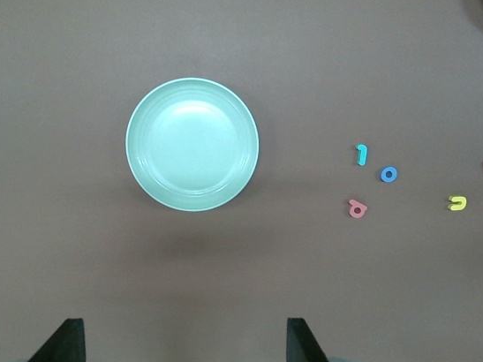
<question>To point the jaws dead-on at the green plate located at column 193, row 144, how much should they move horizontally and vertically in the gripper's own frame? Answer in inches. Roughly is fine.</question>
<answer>left by 1 inch and up by 4 inches</answer>
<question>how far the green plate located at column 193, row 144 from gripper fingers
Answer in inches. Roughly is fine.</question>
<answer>15 inches</answer>
